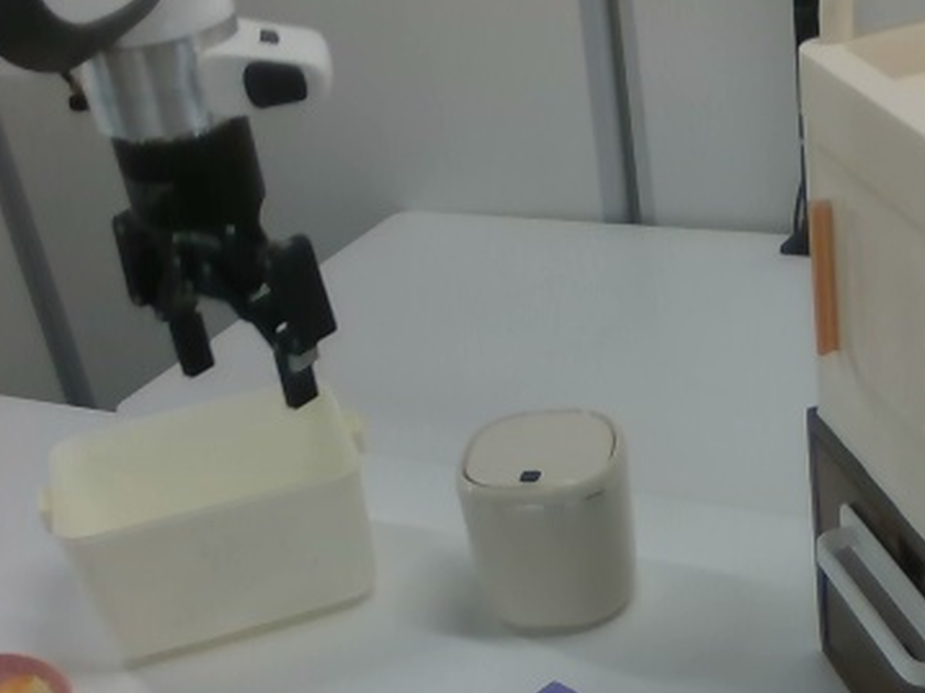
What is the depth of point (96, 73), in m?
0.809
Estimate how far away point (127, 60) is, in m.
0.798
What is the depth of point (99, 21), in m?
0.729
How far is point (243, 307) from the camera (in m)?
0.887
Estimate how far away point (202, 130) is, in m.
0.838
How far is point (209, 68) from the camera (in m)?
0.810
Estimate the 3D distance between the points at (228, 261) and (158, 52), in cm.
12.5
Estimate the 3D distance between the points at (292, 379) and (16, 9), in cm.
26.8
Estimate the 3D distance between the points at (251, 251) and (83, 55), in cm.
15.4
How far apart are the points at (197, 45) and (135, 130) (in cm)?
5.6
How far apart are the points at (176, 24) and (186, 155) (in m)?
0.069
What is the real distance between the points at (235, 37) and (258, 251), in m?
0.113
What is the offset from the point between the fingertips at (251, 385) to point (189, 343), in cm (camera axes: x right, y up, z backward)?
-4.0, 2.6, -0.9
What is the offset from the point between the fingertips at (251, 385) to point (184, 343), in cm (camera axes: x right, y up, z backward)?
-4.2, 2.6, -0.5
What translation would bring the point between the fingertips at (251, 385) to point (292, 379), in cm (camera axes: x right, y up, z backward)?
3.3, -0.2, 4.1
